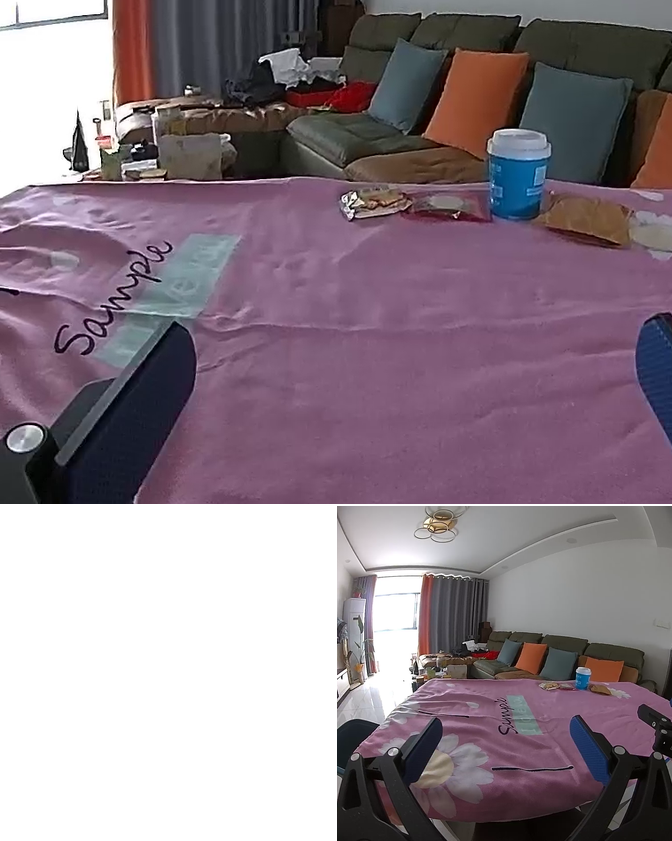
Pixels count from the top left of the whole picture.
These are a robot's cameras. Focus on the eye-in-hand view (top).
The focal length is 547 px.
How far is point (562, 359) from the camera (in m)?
0.29
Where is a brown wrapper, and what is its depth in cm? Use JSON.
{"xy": [589, 222], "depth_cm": 46.6}
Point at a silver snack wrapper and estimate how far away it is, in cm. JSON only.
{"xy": [371, 201], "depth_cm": 51.3}
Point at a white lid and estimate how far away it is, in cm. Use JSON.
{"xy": [518, 143], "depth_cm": 49.3}
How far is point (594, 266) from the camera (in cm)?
40.6
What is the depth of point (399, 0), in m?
3.33
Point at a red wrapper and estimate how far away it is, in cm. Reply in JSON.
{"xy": [446, 208], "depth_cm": 51.7}
